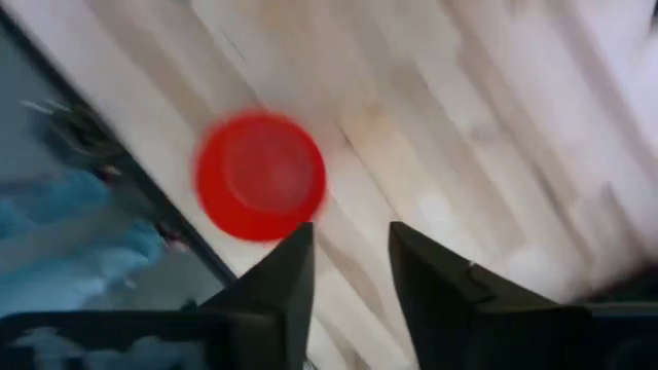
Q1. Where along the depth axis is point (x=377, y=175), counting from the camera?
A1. 0.327m.

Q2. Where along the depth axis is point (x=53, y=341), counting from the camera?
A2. 0.035m.

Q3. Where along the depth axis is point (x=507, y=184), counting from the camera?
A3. 0.319m.

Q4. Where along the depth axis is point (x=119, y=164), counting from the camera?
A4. 0.334m.

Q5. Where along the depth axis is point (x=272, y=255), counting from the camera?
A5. 0.081m.

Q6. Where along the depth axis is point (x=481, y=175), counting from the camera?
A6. 0.319m.

